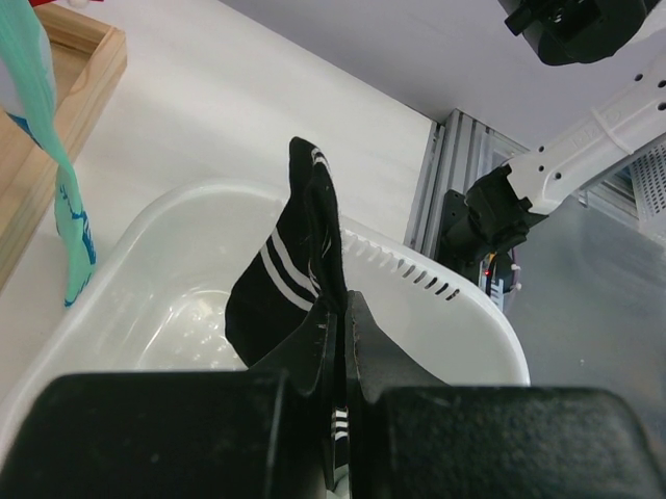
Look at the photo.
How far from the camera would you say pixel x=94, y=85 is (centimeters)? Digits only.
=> 43.9
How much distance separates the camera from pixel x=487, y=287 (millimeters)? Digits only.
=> 578
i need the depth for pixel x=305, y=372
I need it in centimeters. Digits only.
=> 7.6
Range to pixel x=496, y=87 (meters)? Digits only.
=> 0.713
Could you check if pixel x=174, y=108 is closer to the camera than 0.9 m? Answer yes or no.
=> yes
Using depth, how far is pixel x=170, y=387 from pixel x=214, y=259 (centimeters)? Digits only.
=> 36.8
